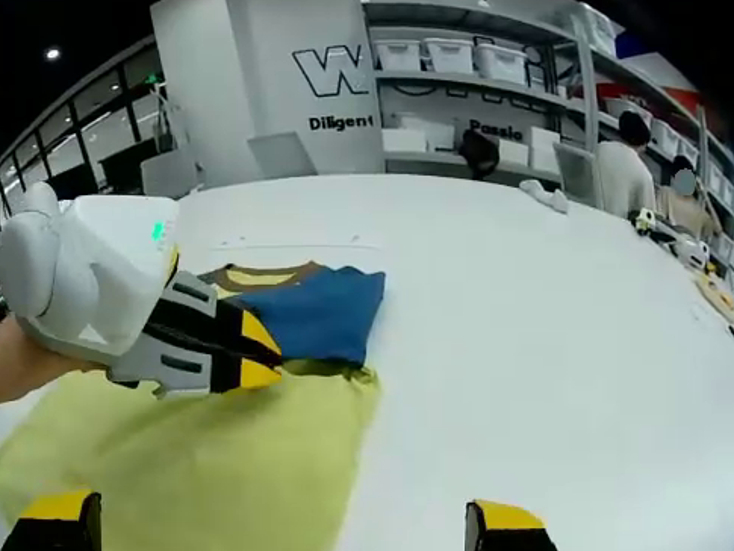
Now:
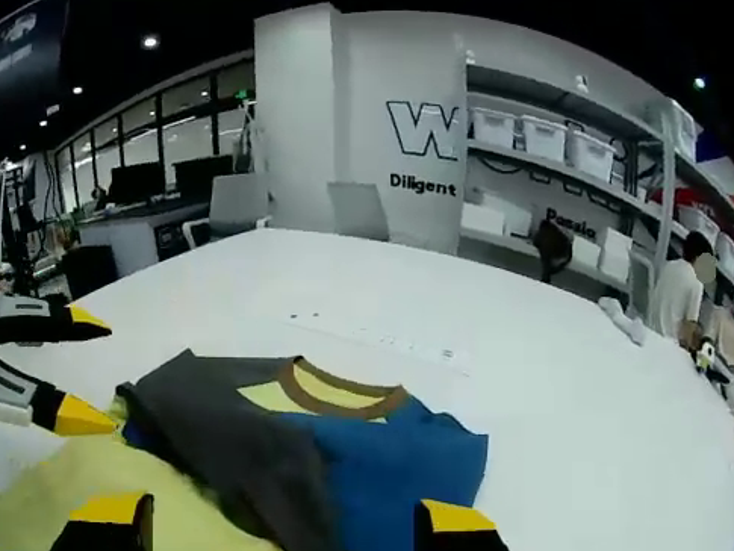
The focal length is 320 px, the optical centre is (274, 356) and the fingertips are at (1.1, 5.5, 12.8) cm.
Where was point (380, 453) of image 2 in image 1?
[297, 301]
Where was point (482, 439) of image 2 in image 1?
[378, 276]
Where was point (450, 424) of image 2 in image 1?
[350, 272]
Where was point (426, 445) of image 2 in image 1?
[332, 290]
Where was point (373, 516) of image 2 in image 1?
[295, 336]
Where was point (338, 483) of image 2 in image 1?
[268, 324]
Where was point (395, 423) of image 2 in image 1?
[307, 283]
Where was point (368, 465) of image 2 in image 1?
[288, 309]
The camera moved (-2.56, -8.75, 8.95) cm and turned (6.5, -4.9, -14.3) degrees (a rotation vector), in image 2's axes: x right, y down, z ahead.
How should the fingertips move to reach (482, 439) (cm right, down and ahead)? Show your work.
In image 1: (378, 276)
Lens distortion: too large to triangulate
Estimated depth ≈ 22.6 cm
Right of the camera ≈ 17.7 cm
Down from the camera ≈ 7.1 cm
From the fingertips = (right, down, depth) − fingertips = (17.7, 7.1, 22.6) − (1.1, 5.5, 12.8) = (16.6, 1.6, 9.8) cm
Between the fingers? no
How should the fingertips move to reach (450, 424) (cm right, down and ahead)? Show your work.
In image 1: (350, 272)
Lens distortion: too large to triangulate
Estimated depth ≈ 25.0 cm
Right of the camera ≈ 15.6 cm
Down from the camera ≈ 6.1 cm
From the fingertips = (right, down, depth) − fingertips = (15.6, 6.1, 25.0) − (1.1, 5.5, 12.8) = (14.5, 0.6, 12.2) cm
Between the fingers? no
